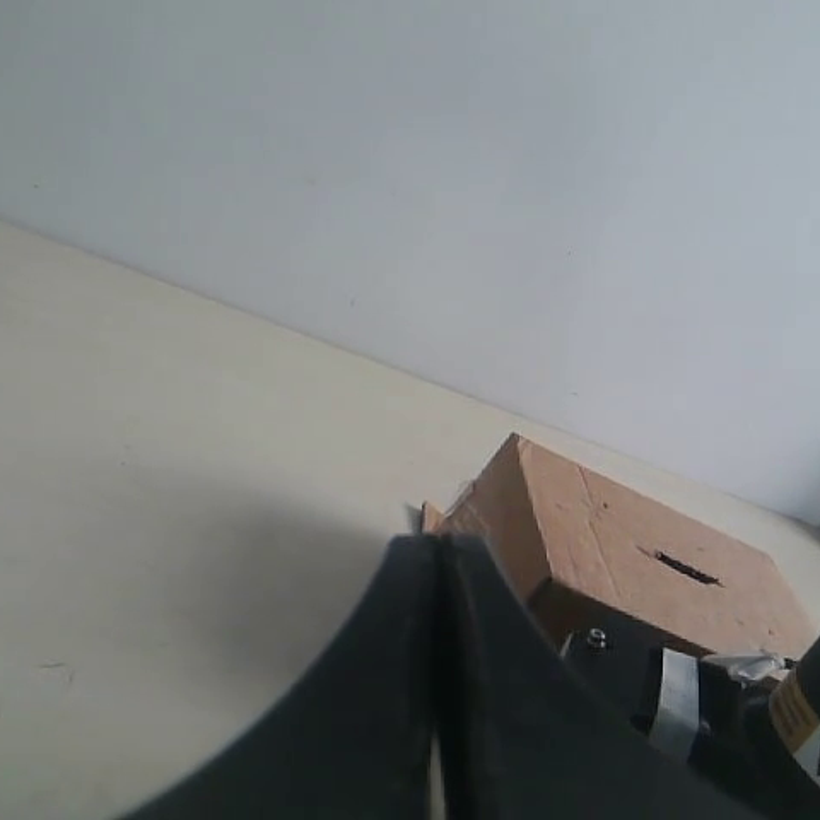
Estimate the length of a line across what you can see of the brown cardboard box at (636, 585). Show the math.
Real span ~ 18.5 cm
Opposite edges: (459, 500), (774, 652)
Apparent span = sqrt((774 - 459)**2 + (652 - 500)**2) = 350 px
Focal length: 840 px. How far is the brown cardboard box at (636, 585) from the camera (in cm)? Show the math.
Depth = focal length * real span / apparent span = 840 * 18.5 / 350 = 44.4 cm
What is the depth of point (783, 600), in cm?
49.2
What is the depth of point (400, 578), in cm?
10.0
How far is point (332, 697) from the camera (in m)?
0.075
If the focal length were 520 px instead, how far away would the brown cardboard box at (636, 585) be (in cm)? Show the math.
Depth = focal length * real span / apparent span = 520 * 18.5 / 350 = 27.5 cm
